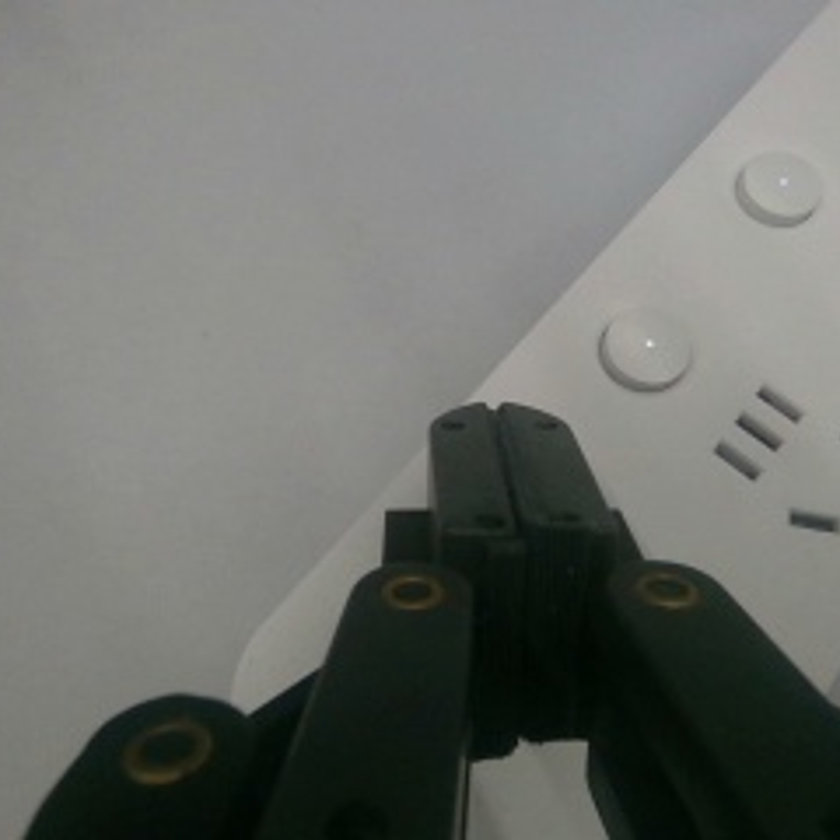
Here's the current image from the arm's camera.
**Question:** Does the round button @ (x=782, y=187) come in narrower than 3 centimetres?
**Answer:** yes

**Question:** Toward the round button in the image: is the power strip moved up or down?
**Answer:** up

